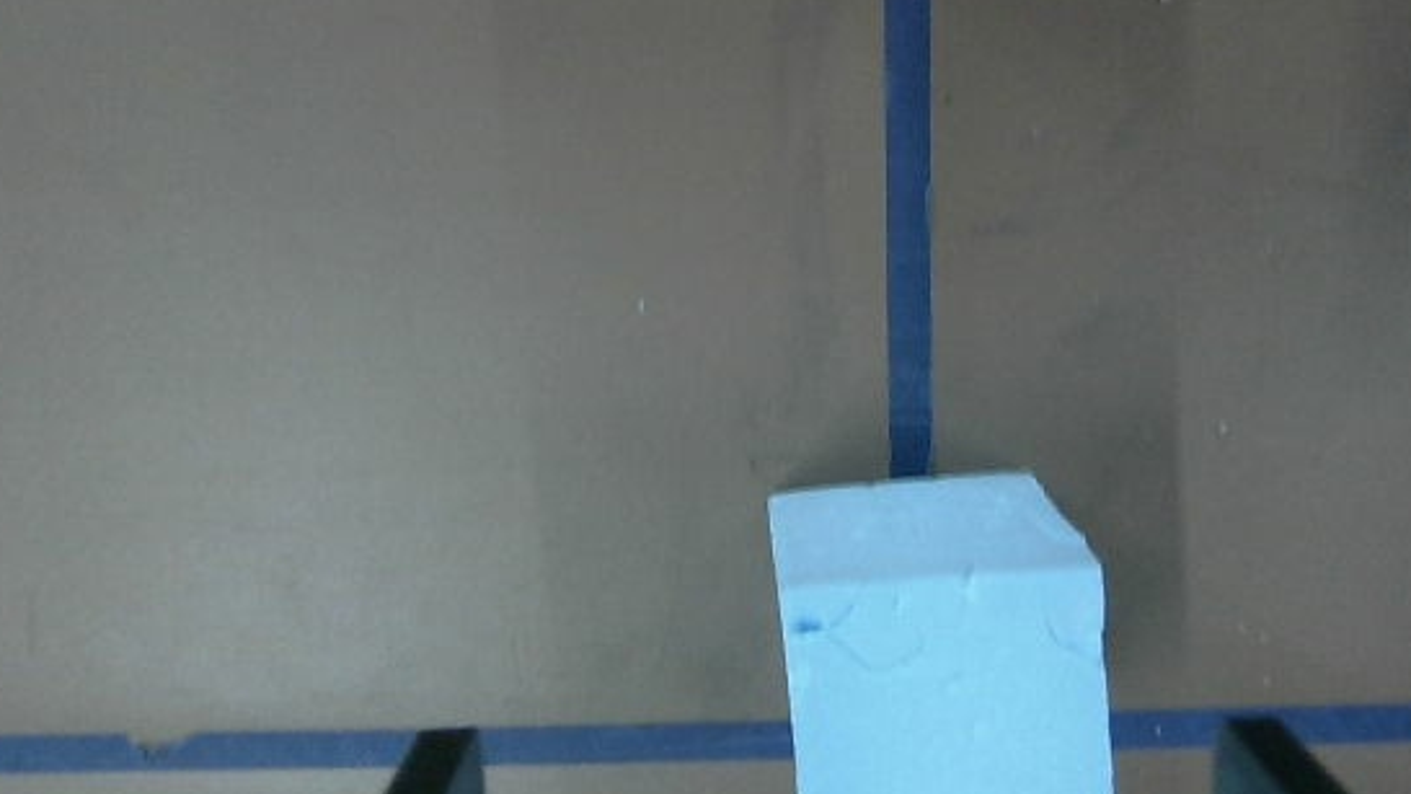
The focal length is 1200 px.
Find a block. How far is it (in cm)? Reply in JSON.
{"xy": [939, 598], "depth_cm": 21.9}
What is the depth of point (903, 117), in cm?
26.3
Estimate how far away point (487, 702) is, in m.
0.286
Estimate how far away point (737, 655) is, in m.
0.284
